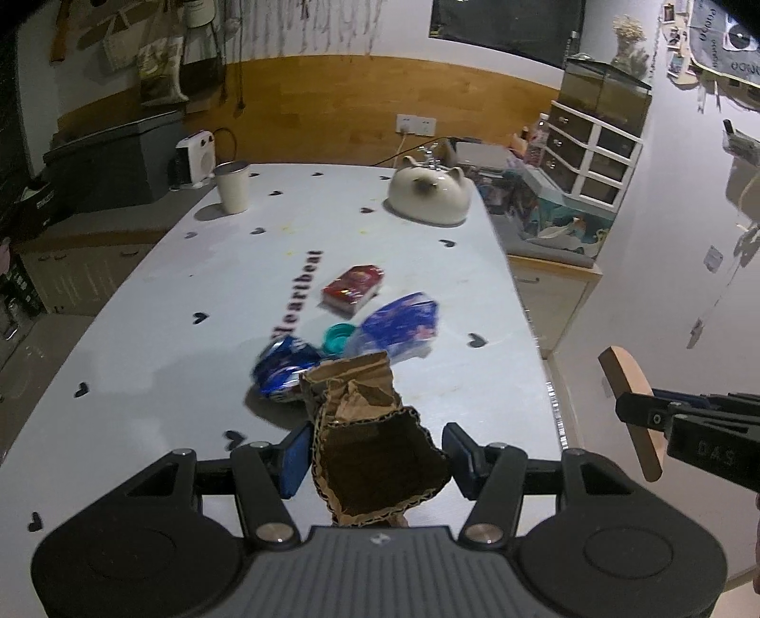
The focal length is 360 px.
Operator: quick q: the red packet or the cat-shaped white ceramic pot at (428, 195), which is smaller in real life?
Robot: The red packet.
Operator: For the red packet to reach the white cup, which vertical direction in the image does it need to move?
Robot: Up.
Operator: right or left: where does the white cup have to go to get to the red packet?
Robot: Right.
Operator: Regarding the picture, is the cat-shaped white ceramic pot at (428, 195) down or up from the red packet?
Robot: Up.
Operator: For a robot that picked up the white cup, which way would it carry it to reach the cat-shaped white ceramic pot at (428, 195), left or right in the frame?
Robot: Right.
